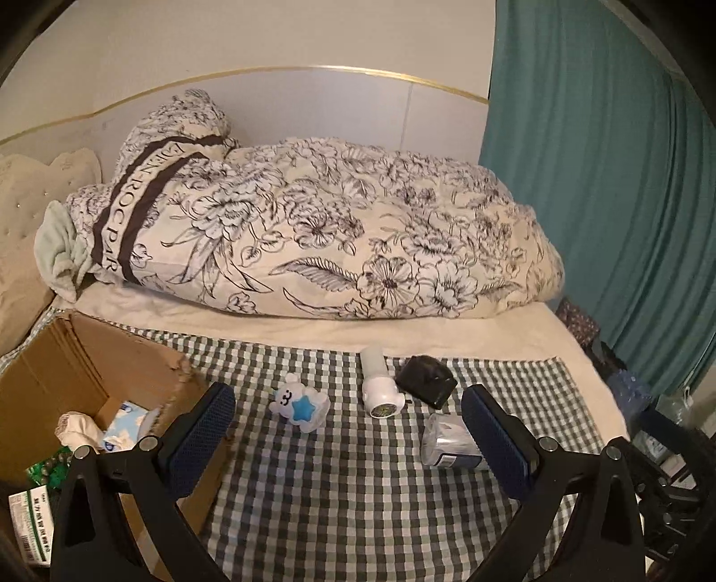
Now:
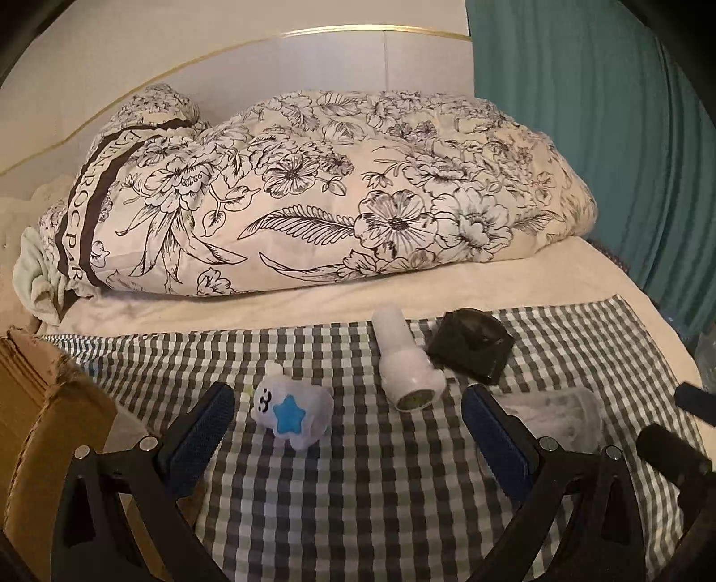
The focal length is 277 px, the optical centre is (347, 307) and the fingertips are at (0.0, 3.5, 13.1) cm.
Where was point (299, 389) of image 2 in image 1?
[312, 393]
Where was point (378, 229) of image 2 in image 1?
[374, 286]
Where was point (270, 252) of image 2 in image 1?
[292, 289]
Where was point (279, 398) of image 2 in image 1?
[297, 397]
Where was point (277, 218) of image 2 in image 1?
[301, 264]
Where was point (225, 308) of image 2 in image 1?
[244, 323]
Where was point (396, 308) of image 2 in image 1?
[378, 347]
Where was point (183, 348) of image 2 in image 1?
[213, 351]
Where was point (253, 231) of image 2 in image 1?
[282, 271]
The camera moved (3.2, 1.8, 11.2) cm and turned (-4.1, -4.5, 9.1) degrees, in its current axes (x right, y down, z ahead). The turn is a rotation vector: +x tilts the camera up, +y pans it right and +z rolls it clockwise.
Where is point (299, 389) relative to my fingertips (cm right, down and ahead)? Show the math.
In image 1: (312, 393)
Lens distortion: small
With the camera's turn undone = (312, 393) rotated by (4.1, 4.5, -9.1) degrees = (346, 374)
Disparity in x = 346 - 299 = 47 px
Pixels from centre = 346 - 347 = -1 px
Depth = (focal length * move right - pixels from centre * move ahead) / disparity = (277 * 3.2 - (-1) * 11.2) / 47 = (886.4 - (-11.2)) / 47 = 897.6 / 47 = 19.1 cm
Right of the camera ~ -3.4 cm
Down from the camera ~ 5.9 cm
From the fingertips = (right, down, depth) - fingertips = (-3.4, 5.9, 19.1) - (0.0, 3.5, 13.1) = (-3.4, 2.4, 6.0) cm
Between the fingers? no
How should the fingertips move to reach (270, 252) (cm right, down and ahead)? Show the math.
In image 1: (292, 289)
Lens distortion: too large to triangulate
Estimated depth ~ 31.0 cm
Right of the camera ~ -9.0 cm
Down from the camera ~ -6.4 cm
From the fingertips = (right, down, depth) - fingertips = (-9.0, -6.4, 31.0) - (0.0, 3.5, 13.1) = (-9.0, -9.9, 17.9) cm
Between the fingers? no
